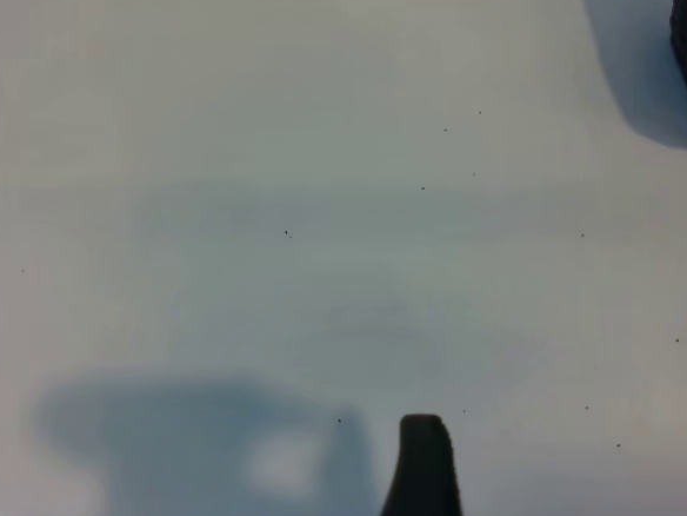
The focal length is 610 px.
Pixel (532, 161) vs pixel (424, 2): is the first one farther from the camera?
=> no
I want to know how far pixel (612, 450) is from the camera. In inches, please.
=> 11.5 inches
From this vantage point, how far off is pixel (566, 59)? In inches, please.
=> 16.5 inches
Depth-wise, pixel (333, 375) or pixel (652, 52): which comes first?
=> pixel (333, 375)
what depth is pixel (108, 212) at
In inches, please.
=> 13.8 inches
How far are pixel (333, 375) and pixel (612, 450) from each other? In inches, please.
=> 5.4 inches
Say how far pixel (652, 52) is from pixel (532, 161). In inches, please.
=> 5.4 inches
